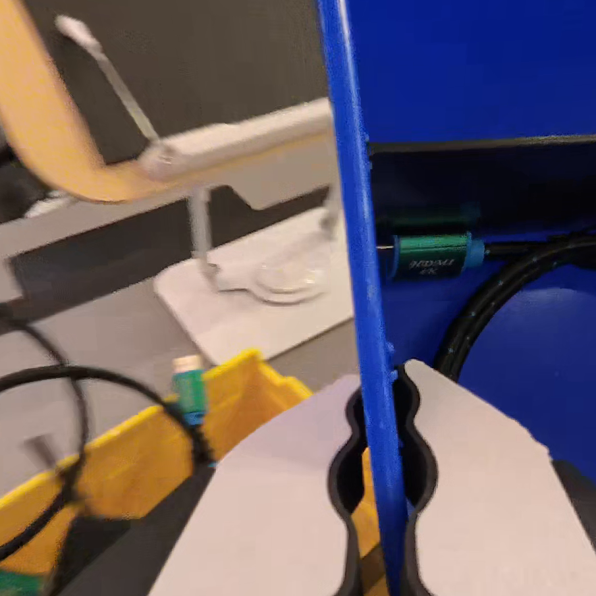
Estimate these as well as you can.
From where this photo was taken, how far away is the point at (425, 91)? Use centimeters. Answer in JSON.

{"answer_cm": 20.7}

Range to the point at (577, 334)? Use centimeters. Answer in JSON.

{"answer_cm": 18.5}

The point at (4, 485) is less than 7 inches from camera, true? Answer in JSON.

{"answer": false}

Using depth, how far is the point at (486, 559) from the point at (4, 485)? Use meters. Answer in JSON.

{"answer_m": 0.435}

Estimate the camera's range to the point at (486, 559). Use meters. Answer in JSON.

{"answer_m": 0.066}

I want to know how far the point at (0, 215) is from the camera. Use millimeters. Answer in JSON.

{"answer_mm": 2049}

